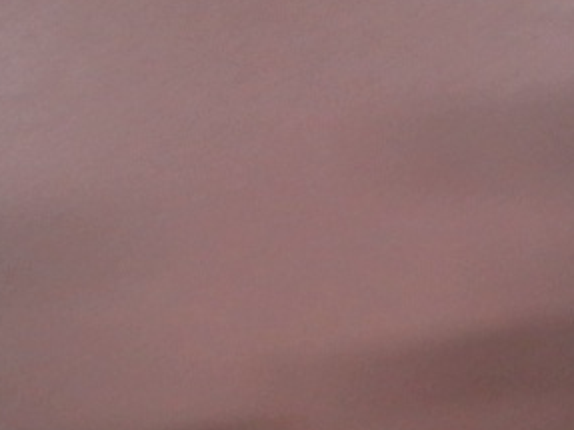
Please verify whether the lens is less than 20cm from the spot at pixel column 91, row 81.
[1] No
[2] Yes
1
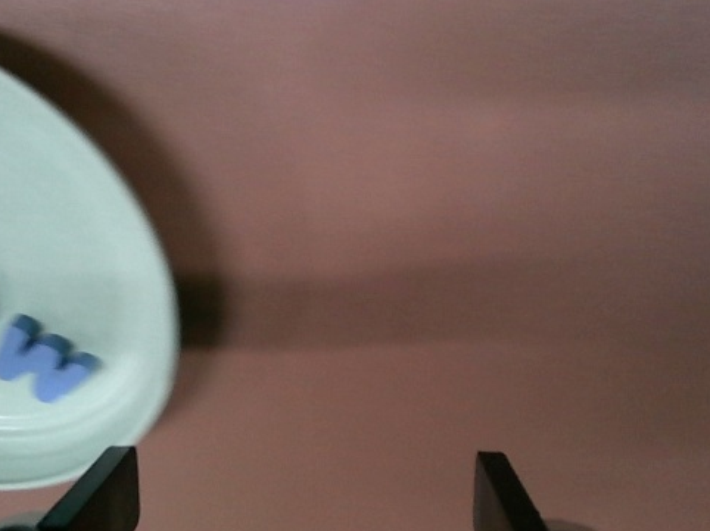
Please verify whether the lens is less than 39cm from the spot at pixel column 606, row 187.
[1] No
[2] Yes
2
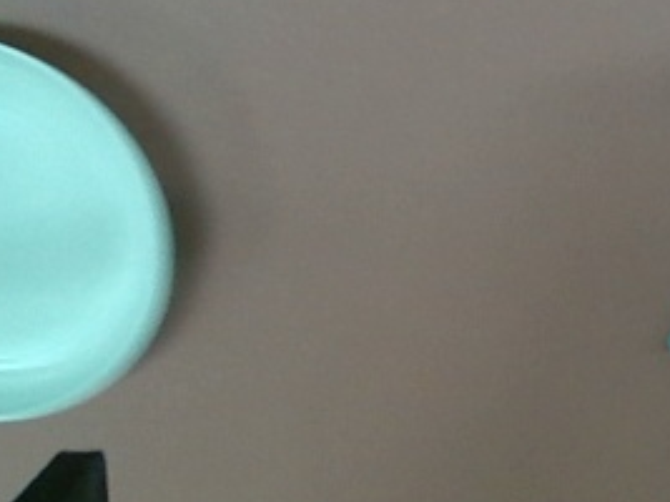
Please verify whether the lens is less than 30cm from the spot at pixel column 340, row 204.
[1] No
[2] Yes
1
